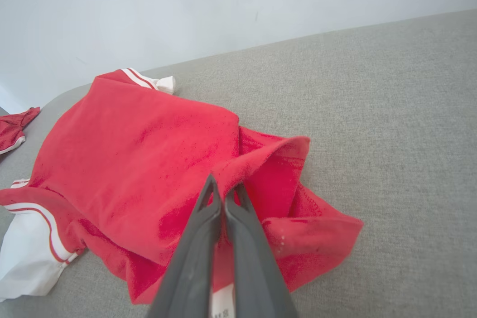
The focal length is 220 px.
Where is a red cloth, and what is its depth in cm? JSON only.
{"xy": [139, 142], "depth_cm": 24.4}
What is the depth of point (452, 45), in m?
0.228
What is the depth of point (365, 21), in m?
0.436
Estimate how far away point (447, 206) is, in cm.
14.1
